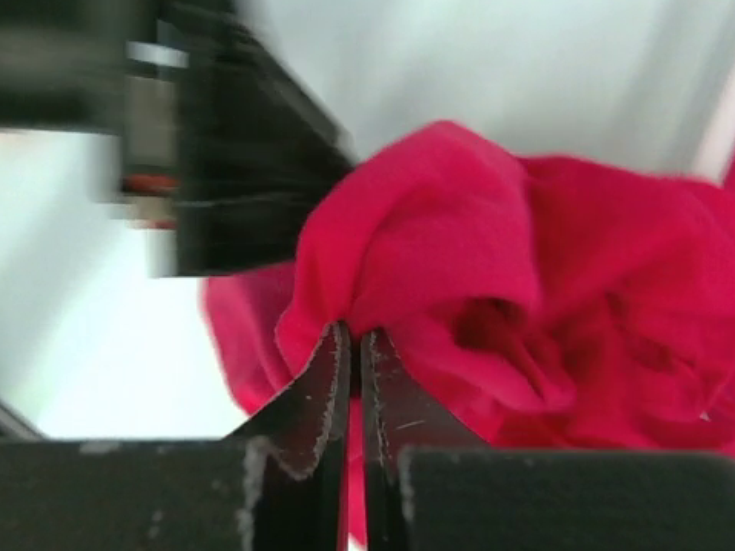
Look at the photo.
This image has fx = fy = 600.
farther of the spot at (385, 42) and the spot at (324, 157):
The spot at (385, 42)
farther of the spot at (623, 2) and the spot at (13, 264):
The spot at (13, 264)
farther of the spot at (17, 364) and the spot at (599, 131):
The spot at (17, 364)
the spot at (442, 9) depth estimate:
41.1 cm
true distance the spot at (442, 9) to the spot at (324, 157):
26.8 cm
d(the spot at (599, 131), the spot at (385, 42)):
15.8 cm
